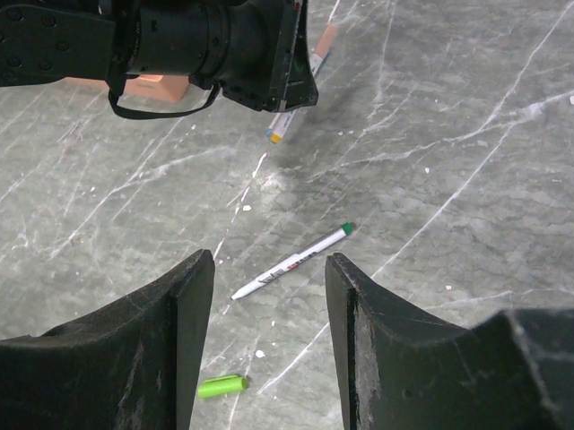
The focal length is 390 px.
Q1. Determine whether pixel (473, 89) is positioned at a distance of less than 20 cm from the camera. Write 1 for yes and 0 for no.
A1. 0

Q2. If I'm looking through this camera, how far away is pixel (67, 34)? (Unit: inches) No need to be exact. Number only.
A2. 8

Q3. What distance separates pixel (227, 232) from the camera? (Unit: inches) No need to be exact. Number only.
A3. 16

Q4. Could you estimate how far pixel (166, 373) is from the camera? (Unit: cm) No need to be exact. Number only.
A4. 9

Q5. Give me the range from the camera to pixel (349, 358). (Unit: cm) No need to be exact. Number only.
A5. 9

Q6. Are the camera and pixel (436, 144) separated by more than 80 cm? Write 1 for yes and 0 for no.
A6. 0

